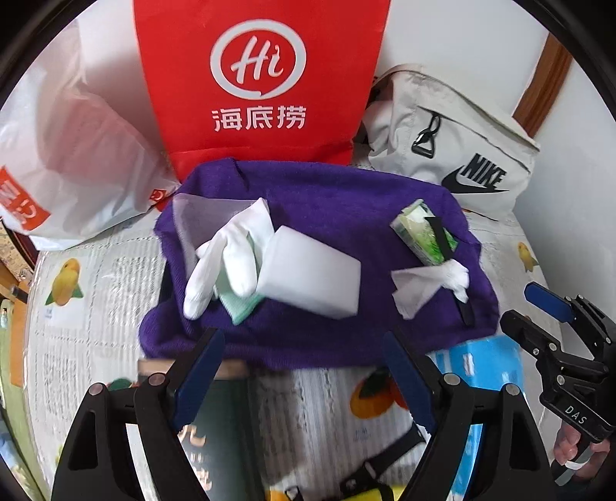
* **the red paper bag at x=246, y=79 z distance from camera:** 16.1 centimetres.
* **the white sponge block at x=304, y=273 grip opening:** 5.5 centimetres.
* **the white sponge block at x=304, y=273 distance from the purple towel at x=345, y=207:** 13.1 centimetres.
* **nearest to cam (the white sponge block at x=304, y=273|the purple towel at x=345, y=207):** The white sponge block.
